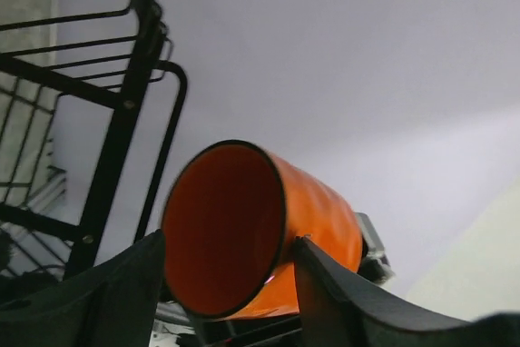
how far from the orange cup are the gripper tips right now
Report lengths in meters. Number only. 0.063
